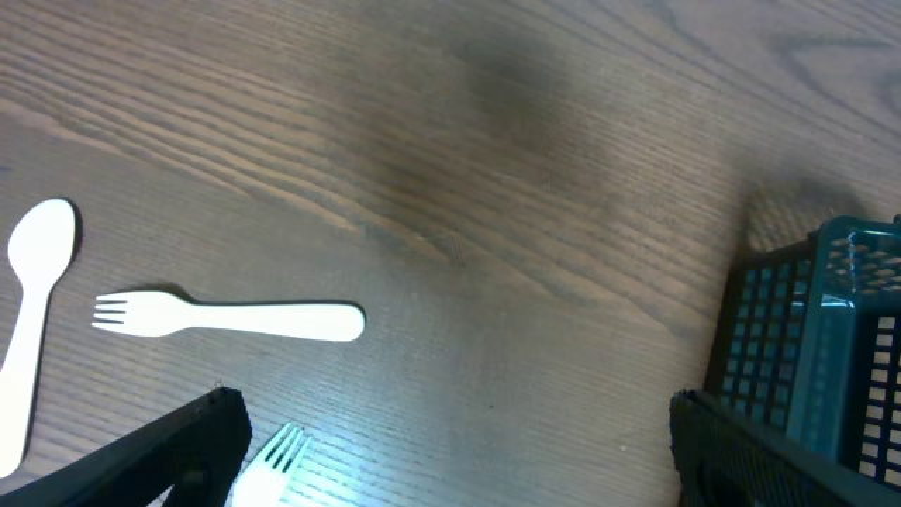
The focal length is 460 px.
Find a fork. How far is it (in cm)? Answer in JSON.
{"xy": [231, 320], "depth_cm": 28.1}
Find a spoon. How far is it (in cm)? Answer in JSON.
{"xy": [34, 295], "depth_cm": 27.0}
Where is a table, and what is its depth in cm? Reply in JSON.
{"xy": [458, 458], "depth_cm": 28.7}
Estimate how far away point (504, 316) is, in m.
0.304
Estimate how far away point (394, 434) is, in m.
0.285
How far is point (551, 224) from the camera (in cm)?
31.7
